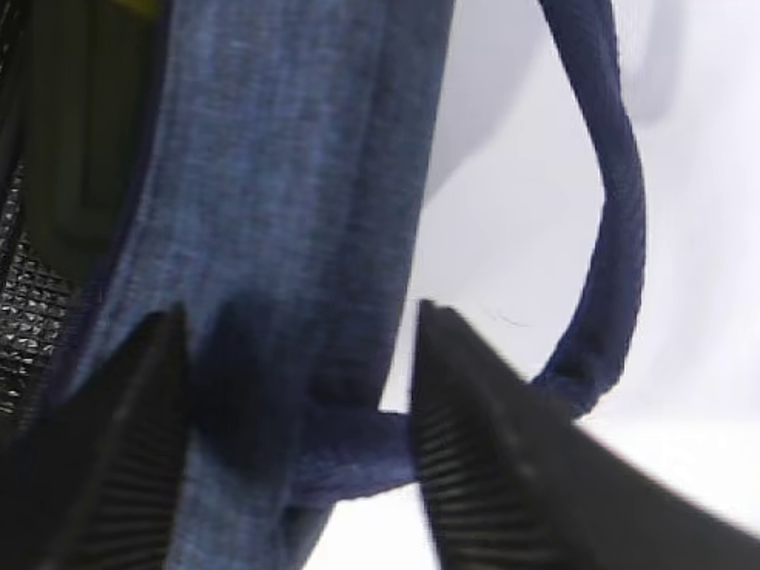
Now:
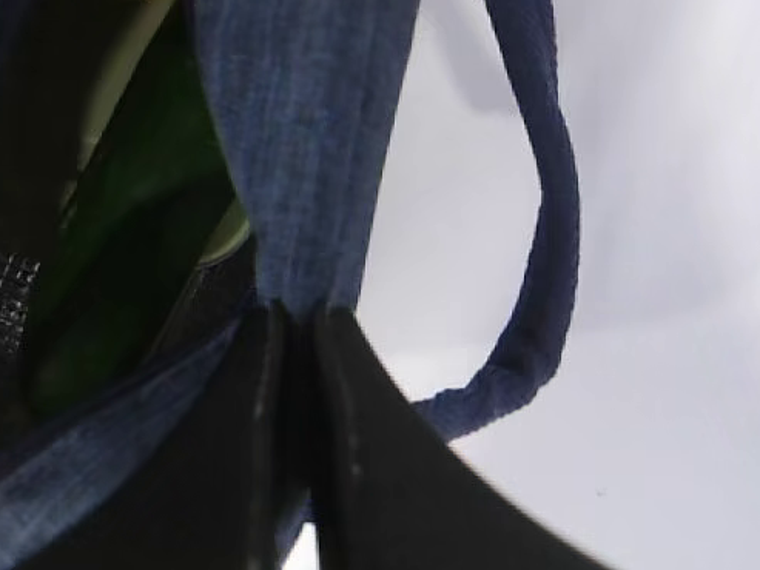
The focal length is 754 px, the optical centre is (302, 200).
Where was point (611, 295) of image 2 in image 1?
out of view
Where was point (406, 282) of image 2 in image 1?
out of view
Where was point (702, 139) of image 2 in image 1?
out of view
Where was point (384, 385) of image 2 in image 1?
on the gripper
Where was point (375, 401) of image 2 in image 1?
on the gripper
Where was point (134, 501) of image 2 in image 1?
on the gripper
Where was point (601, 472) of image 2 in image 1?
out of view
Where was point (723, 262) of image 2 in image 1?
out of view
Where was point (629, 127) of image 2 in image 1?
out of view
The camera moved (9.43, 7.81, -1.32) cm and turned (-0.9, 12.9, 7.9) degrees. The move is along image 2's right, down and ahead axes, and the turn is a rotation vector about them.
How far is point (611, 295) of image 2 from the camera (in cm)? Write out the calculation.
Match in image 1: out of view, so can't triangulate
Depth by eye ≈ 30.2 cm
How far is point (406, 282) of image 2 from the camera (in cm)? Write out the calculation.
Match in image 1: out of view, so can't triangulate
Depth by eye ≈ 30.2 cm
